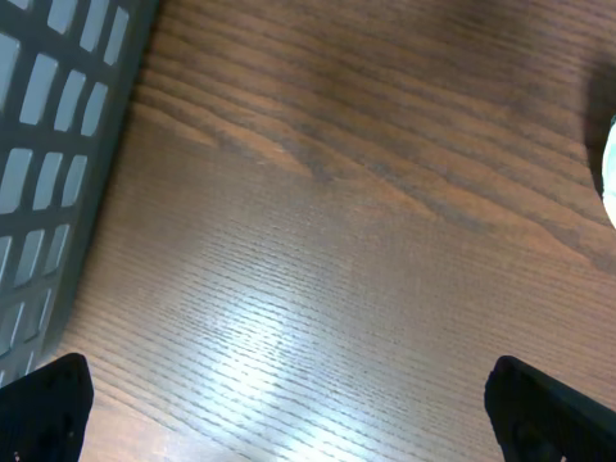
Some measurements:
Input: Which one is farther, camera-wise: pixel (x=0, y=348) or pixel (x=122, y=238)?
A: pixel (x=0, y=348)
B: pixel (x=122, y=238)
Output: B
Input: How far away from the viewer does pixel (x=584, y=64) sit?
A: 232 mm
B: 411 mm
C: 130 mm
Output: A
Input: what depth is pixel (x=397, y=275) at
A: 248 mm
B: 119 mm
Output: A
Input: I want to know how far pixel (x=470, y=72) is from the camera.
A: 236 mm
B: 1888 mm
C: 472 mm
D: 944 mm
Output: A
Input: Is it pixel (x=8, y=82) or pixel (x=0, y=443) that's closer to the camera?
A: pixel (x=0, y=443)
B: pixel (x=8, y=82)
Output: A
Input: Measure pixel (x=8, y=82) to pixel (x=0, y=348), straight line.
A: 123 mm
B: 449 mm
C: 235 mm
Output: A
